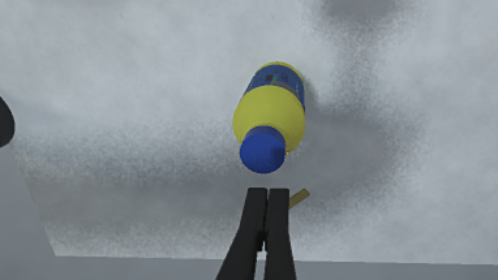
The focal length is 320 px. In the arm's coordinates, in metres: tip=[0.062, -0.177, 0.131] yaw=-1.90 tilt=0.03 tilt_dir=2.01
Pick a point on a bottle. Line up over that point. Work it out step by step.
Bottle: pixel (270, 117)
Spot straight below the gripper: (276, 144)
Offset right in the image ≈ -0.005 m
Offset up in the image ≈ 0.010 m
Image right, in the arm's axes = (cos(yaw), sin(yaw)) = (cos(-1.90), sin(-1.90)) = (-0.323, -0.946)
Image up, in the arm's axes = (-sin(yaw), cos(yaw)) = (0.946, -0.323)
Move = offset right × image right + offset up × image up = -0.005 × (-0.323, -0.946) + 0.010 × (0.946, -0.323) = (0.011, 0.001) m
Target = tip + move = (0.062, -0.177) + (0.011, 0.001) = (0.073, -0.176) m
Length of the move = √(0.011² + 0.001²) = 0.011 m
Already lined up (within 0.02 m)? 0.011 < 0.02, so yes
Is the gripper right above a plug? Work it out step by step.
Plug: pixel (299, 197)
Spot straight below the gripper: (276, 144)
Offset right in the image ≈ 0.018 m
Offset up in the image ≈ -0.146 m
Image right, in the arm's axes = (cos(yaw), sin(yaw)) = (cos(-1.90), sin(-1.90)) = (-0.323, -0.946)
Image up, in the arm's axes = (-sin(yaw), cos(yaw)) = (0.946, -0.323)
Move = offset right × image right + offset up × image up = 0.018 × (-0.323, -0.946) + (-0.146) × (0.946, -0.323) = (-0.144, 0.030) m
Target = tip + move = (0.062, -0.177) + (-0.144, 0.030) = (-0.082, -0.147) m
Length of the move = √((-0.144)² + 0.030²) = 0.147 m
Lined up (within 0.02 m)? 0.147 ≥ 0.02, so no
